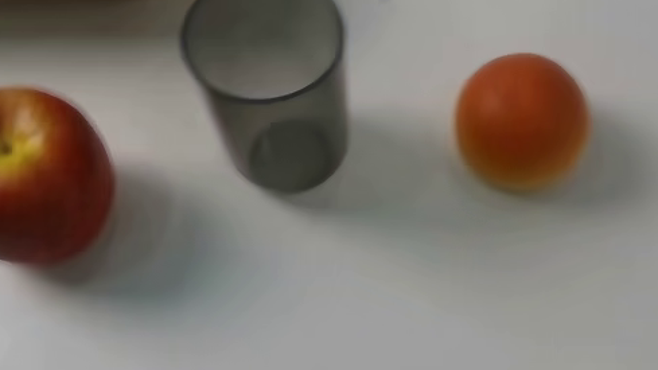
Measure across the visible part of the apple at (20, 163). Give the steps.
Physical size ≈ 7.6 cm
Edge pixels: (20, 88), (20, 263)
Apparent size = 263 - 88 = 175 px
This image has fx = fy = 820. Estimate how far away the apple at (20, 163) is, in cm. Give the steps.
Depth = focal length · physical size / apparent size = 820 · 7.6 / 175 = 35.6 cm
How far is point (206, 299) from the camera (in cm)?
39.1
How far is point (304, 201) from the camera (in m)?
0.411
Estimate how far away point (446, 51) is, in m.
0.446
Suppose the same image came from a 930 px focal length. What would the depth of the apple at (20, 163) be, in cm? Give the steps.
Depth = focal length · physical size / apparent size = 930 · 7.6 / 175 = 40.4 cm
